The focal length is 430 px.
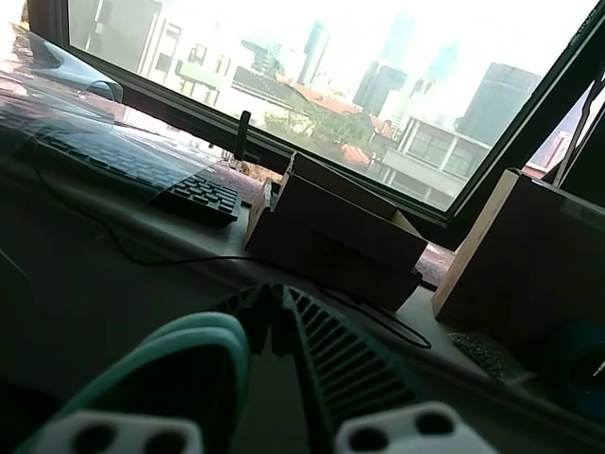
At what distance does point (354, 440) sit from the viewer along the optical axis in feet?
0.255

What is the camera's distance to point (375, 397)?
8.9 cm

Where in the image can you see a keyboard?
[143, 170]

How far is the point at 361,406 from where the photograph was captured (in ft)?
0.283
